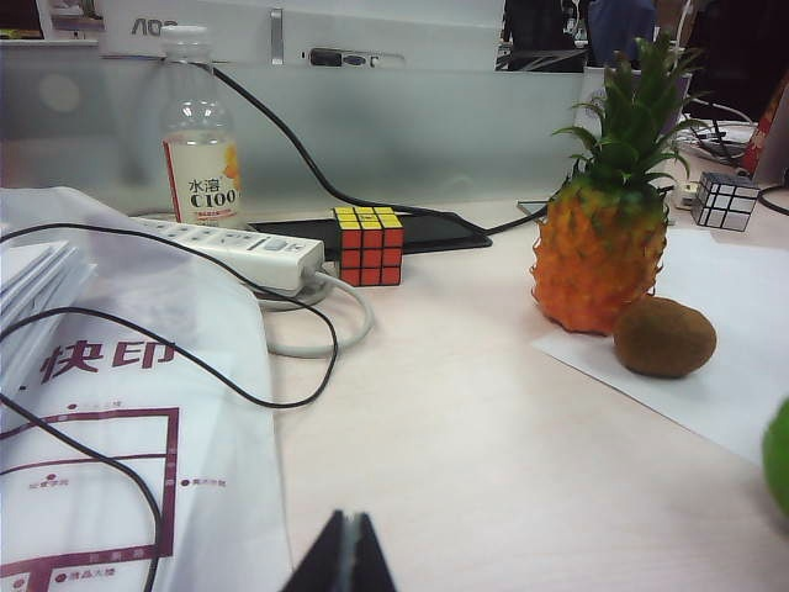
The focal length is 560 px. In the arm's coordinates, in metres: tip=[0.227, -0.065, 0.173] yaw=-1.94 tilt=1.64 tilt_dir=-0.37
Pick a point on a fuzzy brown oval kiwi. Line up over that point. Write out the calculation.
Fuzzy brown oval kiwi: at (666, 334)
Where the gripper would land: below the image
Error right in the image ~ 0.193 m
Error up in the image ~ 0.280 m
Image right, in the arm's axes = (cos(yaw), sin(yaw)) = (cos(-1.94), sin(-1.94)) = (-0.361, -0.933)
Image up, in the arm's axes = (-sin(yaw), cos(yaw)) = (0.933, -0.361)
Move = error right * image right + error up * image up = 0.193 * (-0.361, -0.933) + 0.280 * (0.933, -0.361) = (0.192, -0.281) m
Goal = tip + move = (0.227, -0.065) + (0.192, -0.281) = (0.419, -0.346) m
Length of the move = sqrt(0.192**2 + (-0.281)**2) = 0.340 m
Lined up already (within 0.02 m)? 0.340 >= 0.02, so no
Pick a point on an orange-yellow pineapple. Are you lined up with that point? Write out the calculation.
Orange-yellow pineapple: at (598, 254)
Where the gripper would land: below the image
Error right in the image ~ 0.155 m
Error up in the image ~ 0.330 m
Image right, in the arm's axes = (cos(yaw), sin(yaw)) = (cos(-1.94), sin(-1.94)) = (-0.361, -0.933)
Image up, in the arm's axes = (-sin(yaw), cos(yaw)) = (0.933, -0.361)
Move = error right * image right + error up * image up = 0.155 * (-0.361, -0.933) + 0.330 * (0.933, -0.361) = (0.252, -0.264) m
Goal = tip + move = (0.227, -0.065) + (0.252, -0.264) = (0.479, -0.329) m
Length of the move = sqrt(0.252**2 + (-0.264)**2) = 0.365 m
Lined up (within 0.02 m)? 0.365 >= 0.02, so no
